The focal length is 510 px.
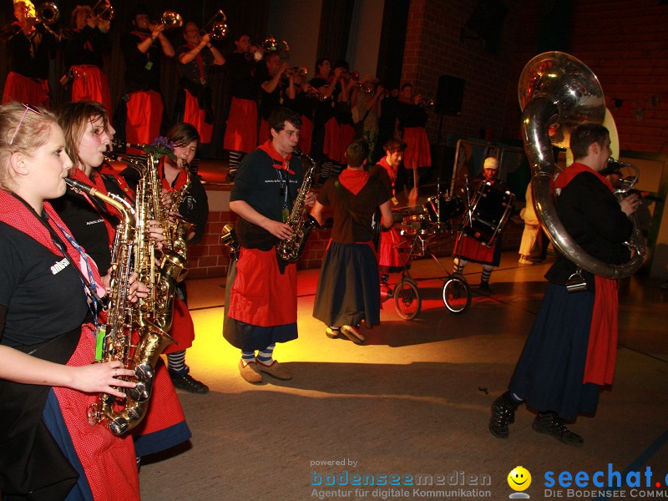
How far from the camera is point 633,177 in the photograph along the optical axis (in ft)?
10.9

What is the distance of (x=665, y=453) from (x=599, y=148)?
2.20 metres

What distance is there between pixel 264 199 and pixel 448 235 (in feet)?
10.0

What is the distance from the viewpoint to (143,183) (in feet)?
9.14

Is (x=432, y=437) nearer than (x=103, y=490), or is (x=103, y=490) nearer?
(x=103, y=490)

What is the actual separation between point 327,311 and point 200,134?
3772mm

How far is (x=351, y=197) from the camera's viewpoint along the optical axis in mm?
4624

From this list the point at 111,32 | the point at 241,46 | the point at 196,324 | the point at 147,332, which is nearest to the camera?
the point at 147,332

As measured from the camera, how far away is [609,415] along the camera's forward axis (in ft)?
13.3

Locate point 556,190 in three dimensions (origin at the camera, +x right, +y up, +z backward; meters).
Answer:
(1.43, 0.39, -3.29)

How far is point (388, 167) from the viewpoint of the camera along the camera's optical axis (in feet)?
18.7

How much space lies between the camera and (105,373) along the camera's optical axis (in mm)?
1539

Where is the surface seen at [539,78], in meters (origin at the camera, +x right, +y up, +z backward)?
(1.50, 1.25, -3.71)

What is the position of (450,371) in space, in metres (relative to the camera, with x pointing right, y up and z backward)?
(1.03, -1.08, -4.51)

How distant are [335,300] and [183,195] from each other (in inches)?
78.8

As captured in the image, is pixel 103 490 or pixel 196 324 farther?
pixel 196 324

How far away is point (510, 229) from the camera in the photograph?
10641 millimetres

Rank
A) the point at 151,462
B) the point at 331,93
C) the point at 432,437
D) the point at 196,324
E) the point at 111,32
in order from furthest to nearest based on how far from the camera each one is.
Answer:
the point at 111,32
the point at 331,93
the point at 196,324
the point at 432,437
the point at 151,462

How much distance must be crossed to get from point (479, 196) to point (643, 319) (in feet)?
9.91

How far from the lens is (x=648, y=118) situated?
10.2m

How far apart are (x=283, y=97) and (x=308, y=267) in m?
2.82

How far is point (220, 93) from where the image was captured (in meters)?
11.9

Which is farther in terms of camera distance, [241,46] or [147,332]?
[241,46]
